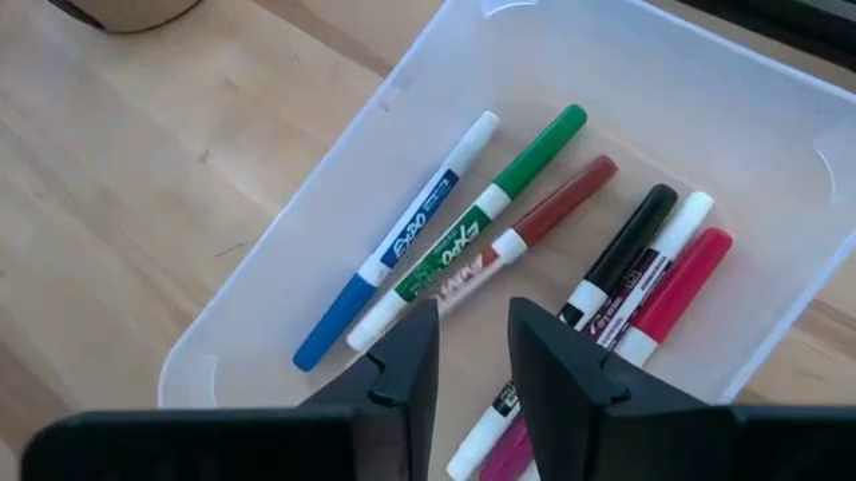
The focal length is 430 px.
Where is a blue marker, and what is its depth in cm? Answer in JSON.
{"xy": [357, 293], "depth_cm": 18.0}
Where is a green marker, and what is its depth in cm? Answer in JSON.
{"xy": [537, 155], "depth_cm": 17.3}
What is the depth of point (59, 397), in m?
0.220
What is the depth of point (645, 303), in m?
0.156
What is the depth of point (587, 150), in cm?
17.7
